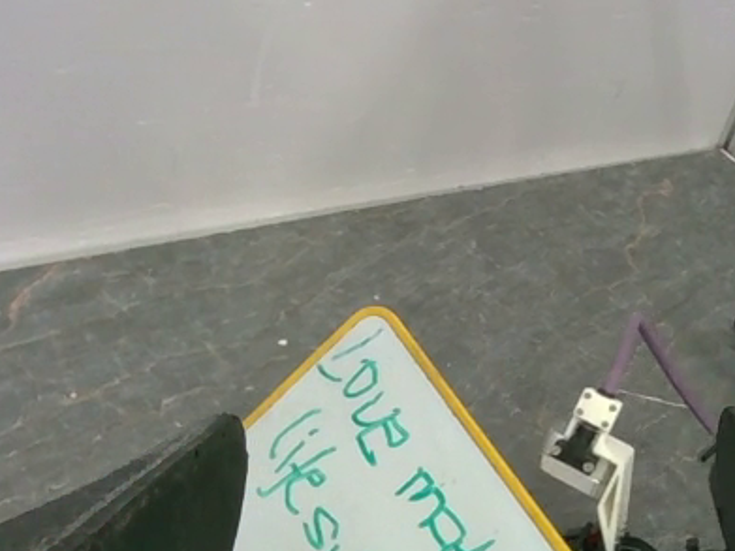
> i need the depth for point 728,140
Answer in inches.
Around 40.2 inches.
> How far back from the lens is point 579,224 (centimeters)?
Roughly 83.9 centimeters.
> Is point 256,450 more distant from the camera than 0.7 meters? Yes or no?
No
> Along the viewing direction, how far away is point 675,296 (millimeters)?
About 764 millimeters from the camera.
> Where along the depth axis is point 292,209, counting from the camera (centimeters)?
Depth: 80.8 centimeters.
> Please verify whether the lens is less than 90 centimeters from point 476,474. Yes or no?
Yes
